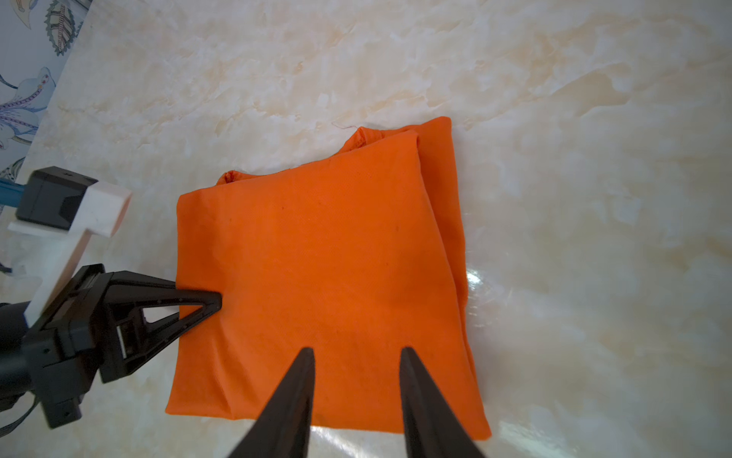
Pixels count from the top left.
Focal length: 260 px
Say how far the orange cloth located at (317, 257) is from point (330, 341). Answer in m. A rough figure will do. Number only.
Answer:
0.06
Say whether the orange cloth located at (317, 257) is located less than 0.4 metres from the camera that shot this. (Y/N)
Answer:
Y
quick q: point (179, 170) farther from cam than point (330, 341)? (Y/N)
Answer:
Y
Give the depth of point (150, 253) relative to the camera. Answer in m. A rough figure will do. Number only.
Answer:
0.30
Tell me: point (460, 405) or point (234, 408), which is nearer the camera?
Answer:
point (460, 405)
